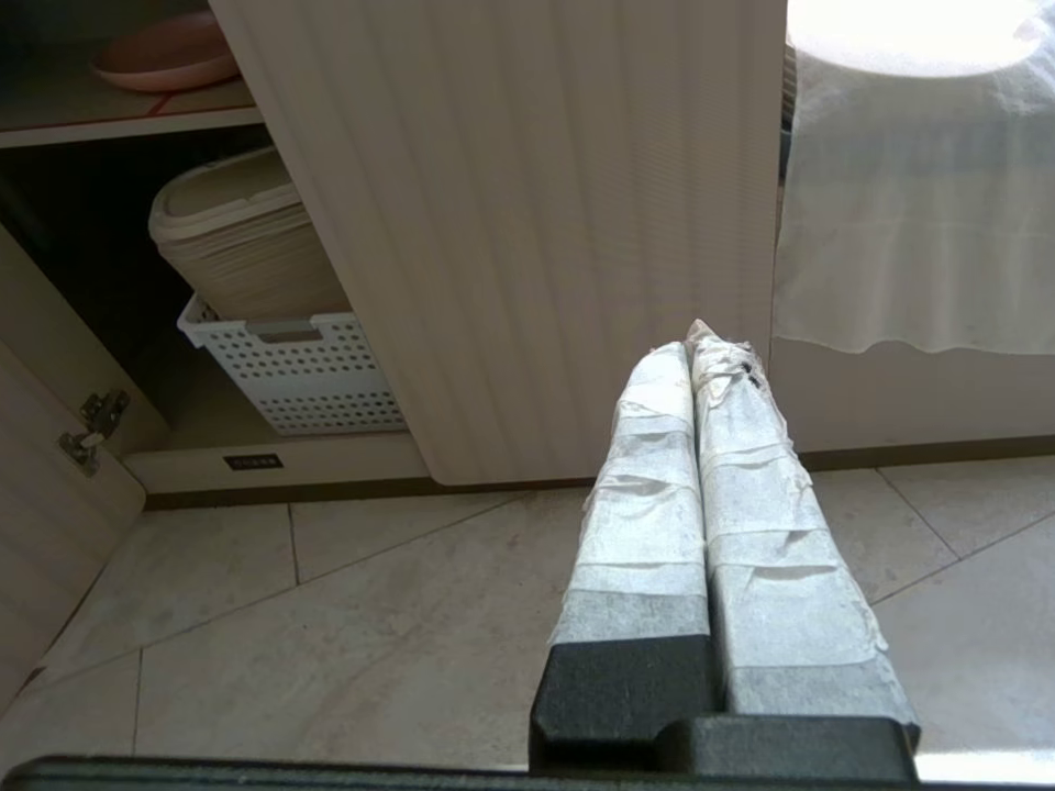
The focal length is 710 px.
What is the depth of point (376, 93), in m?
0.538
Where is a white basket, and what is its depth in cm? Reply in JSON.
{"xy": [300, 364], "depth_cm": 83.9}
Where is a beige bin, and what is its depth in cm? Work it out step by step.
Location: (231, 223)
Edges: (202, 167), (272, 318)
Span in pixels = sqrt((272 - 202)^2 + (318 - 167)^2) = 166 px
Actual span: about 17.9 cm
Depth = focal length * actual span / span in pixels = 710 * 17.9 / 166 = 76.6 cm
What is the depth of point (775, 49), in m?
0.522
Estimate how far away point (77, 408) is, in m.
0.820
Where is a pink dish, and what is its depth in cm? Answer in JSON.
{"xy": [173, 67], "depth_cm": 68.9}
